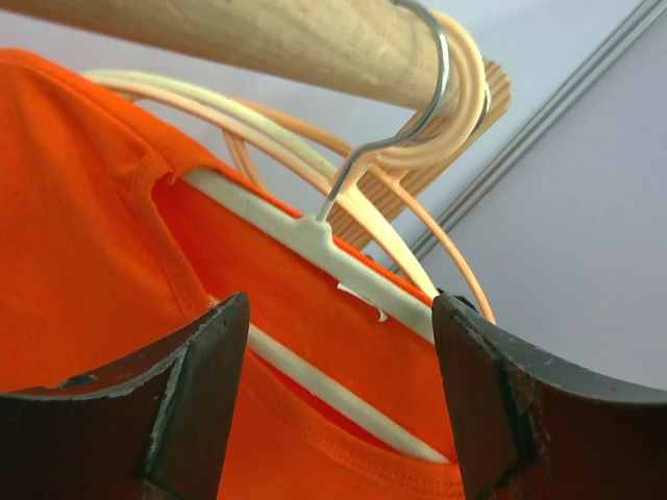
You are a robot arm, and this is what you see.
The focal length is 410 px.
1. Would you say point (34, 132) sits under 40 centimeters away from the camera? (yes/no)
Yes.
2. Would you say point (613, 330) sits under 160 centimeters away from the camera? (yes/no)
Yes.
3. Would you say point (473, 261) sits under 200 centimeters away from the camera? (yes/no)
Yes.
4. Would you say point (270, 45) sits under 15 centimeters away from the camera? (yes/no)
Yes.
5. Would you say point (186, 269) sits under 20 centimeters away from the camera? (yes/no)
Yes.
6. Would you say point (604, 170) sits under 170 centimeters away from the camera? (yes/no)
Yes.
